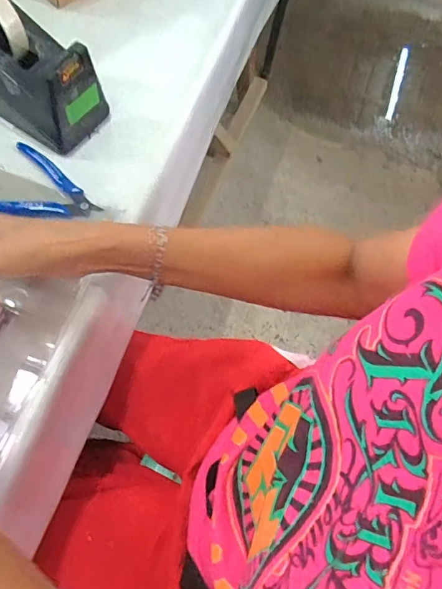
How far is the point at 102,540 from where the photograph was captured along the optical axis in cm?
50.1

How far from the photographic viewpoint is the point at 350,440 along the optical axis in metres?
0.260

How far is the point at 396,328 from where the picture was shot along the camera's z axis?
0.859ft

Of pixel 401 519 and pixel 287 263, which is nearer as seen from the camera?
pixel 401 519

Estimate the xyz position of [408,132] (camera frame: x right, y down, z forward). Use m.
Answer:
(0.601, -0.524, 1.516)

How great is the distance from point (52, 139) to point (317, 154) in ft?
4.094

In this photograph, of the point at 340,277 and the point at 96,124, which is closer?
the point at 340,277

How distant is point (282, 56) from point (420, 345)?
1.603 metres

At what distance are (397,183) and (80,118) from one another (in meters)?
1.375

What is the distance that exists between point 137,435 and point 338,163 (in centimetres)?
125.5

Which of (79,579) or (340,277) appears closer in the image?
(340,277)

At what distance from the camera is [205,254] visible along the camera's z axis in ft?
1.168

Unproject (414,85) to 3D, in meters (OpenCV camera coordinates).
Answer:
(0.653, -0.715, 1.600)

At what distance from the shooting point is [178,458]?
57.3 centimetres

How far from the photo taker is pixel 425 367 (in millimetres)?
241

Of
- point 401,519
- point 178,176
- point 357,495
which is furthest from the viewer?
point 178,176

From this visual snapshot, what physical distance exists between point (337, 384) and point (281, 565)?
10.3 cm

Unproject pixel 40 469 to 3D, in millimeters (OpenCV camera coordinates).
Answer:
(-171, 164, 417)

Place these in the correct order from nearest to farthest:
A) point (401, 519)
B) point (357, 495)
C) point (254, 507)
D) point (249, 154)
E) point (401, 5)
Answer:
point (401, 519)
point (357, 495)
point (254, 507)
point (249, 154)
point (401, 5)

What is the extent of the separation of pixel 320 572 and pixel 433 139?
1.581 metres

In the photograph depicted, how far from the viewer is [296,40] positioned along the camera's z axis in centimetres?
159.6

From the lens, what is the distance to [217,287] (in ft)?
1.229

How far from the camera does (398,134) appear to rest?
149.9 cm
